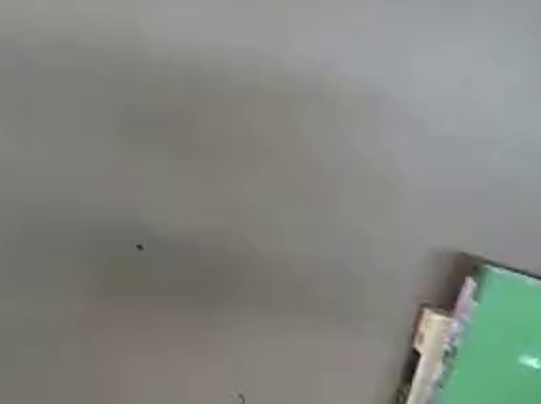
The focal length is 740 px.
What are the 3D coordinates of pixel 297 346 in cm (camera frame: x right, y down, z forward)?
(1.3, 7.3, 36.5)

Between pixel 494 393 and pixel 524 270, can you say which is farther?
pixel 524 270

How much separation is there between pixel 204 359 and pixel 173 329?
0.072 ft

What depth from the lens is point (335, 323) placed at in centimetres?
36.1

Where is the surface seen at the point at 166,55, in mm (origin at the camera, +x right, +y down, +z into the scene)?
(-49, -68, 351)

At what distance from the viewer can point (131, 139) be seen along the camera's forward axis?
14.08 inches

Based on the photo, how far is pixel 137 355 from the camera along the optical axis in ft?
1.219

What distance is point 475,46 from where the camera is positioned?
340 mm

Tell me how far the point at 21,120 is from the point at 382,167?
17.5 centimetres

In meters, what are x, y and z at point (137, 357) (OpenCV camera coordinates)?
(-0.068, 0.080, 0.372)

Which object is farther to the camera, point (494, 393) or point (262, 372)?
point (262, 372)

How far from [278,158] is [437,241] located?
87mm

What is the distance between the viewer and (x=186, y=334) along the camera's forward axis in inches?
14.50

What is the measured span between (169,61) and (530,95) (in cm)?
16.9

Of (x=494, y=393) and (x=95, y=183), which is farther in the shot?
(x=95, y=183)

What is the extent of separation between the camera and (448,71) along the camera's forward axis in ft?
1.122

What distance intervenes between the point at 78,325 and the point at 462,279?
19.3cm

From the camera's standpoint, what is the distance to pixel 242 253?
361 millimetres

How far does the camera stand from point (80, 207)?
0.364 metres

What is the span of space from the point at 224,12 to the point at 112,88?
0.064m

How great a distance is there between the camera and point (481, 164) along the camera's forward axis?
1.135 feet
